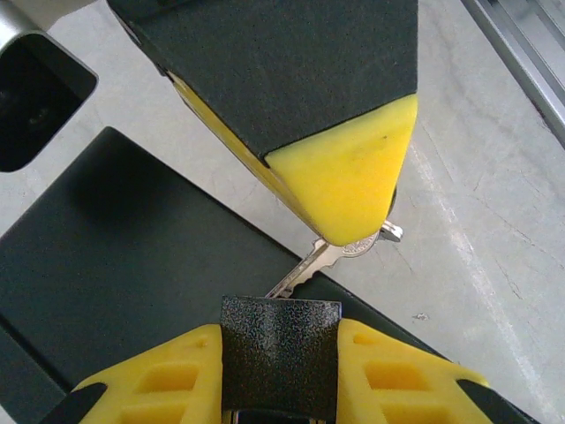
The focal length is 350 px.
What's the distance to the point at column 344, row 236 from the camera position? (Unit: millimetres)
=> The camera is 92 mm from the point at column 344, row 236.
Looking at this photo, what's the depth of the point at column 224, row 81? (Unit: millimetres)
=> Roughly 65 mm from the viewpoint.
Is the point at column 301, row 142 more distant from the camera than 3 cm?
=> Yes
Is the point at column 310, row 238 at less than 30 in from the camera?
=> Yes
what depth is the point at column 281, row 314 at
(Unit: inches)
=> The point at column 281, row 314 sits about 3.5 in away.
